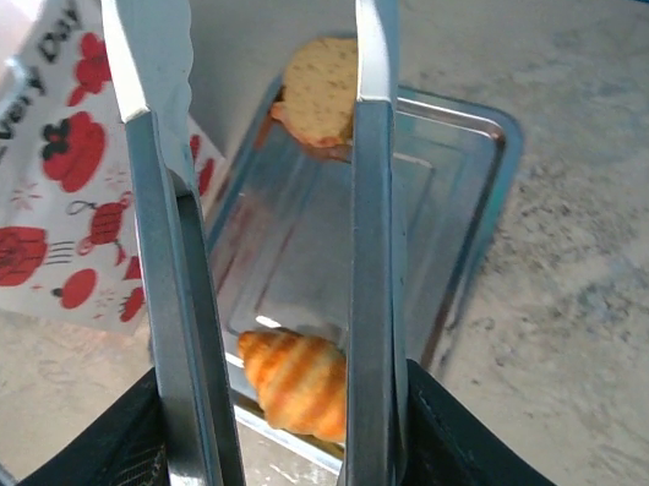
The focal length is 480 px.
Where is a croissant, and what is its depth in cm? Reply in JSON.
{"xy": [295, 371], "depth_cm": 38.6}
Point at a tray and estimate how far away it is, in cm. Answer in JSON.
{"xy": [279, 220], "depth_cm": 48.1}
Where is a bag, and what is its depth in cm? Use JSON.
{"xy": [10, 211], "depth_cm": 30.8}
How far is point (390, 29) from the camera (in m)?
0.099
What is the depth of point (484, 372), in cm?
39.1
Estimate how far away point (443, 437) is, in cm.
6.9
